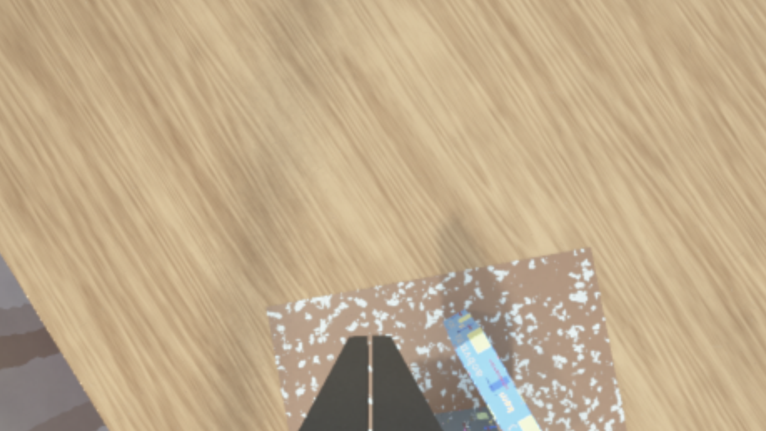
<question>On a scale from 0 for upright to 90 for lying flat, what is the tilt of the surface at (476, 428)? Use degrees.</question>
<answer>0</answer>
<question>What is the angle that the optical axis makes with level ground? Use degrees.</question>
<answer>86</answer>
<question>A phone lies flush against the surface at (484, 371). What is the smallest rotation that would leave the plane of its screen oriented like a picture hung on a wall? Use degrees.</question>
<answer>90</answer>
